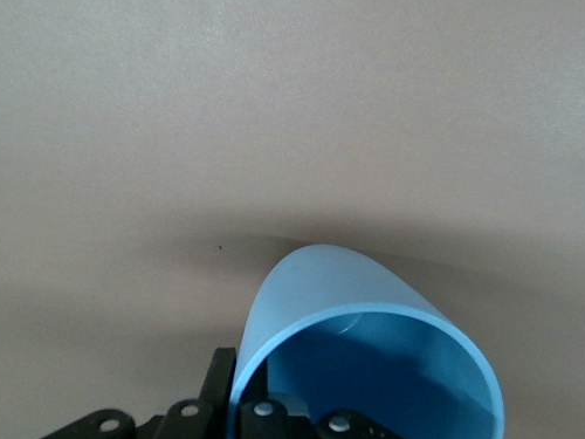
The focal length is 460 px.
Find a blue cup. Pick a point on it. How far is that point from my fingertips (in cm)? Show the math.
Where the fingertips would meet: pixel (238, 375), depth ≈ 16.4 cm
Blue cup: pixel (348, 336), depth ≈ 22.7 cm
Ahead = object depth - fingertip depth = 22.7 - 16.4 = 6.3 cm
Right of the fingertips ≈ 5.1 cm
Down from the fingertips ≈ 0.4 cm
Straight-line distance = √(ahead² + right² + down²) = √(6.3² + 5.1² + 0.4²) = 8.1 cm
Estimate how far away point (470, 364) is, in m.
0.147
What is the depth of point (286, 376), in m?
0.200
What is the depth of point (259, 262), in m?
0.235
